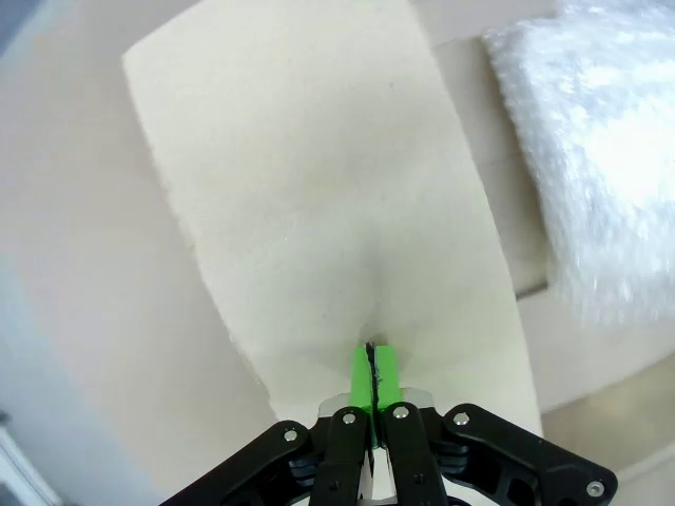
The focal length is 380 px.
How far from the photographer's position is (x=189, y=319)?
31.2 centimetres

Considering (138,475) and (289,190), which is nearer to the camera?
(289,190)

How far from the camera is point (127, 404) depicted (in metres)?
0.37

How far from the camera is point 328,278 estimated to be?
0.15m

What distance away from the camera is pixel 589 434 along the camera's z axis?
25.4 cm

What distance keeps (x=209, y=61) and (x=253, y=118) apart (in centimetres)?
3.2

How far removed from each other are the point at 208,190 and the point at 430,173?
0.09 metres

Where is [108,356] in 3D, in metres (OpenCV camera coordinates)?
(-0.245, 0.109, 0.353)

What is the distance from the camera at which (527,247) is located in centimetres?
24.2

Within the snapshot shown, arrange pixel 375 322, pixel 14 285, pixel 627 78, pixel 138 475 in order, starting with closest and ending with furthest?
pixel 375 322, pixel 627 78, pixel 14 285, pixel 138 475

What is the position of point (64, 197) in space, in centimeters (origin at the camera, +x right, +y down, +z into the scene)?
(-26.2, -5.7, 30.3)

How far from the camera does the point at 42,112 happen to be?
0.28 m

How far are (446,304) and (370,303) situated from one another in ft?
0.10

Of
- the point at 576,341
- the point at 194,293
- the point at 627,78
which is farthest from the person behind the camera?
the point at 194,293

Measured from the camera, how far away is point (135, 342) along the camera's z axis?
33.6 cm

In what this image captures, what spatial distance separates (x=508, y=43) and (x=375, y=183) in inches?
6.52

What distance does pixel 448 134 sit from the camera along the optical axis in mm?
130

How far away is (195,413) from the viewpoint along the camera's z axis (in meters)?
0.35

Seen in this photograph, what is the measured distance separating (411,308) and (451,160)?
0.06 meters

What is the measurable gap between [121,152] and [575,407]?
445 millimetres

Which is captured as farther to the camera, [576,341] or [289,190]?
[576,341]

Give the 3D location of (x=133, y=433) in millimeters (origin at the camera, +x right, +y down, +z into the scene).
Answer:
(-246, 217, 387)

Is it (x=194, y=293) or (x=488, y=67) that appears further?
(x=194, y=293)
